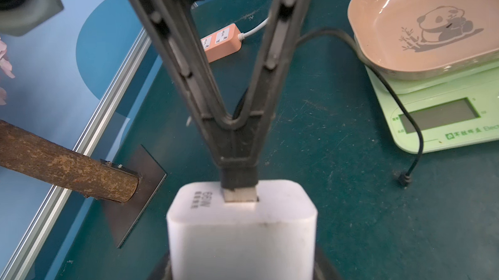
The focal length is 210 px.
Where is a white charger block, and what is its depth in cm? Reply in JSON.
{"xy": [242, 247], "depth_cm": 6.4}
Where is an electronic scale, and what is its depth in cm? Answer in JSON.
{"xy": [485, 103], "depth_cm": 18.1}
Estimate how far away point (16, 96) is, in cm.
39.0
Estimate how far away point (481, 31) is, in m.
0.19
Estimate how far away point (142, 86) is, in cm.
56.1
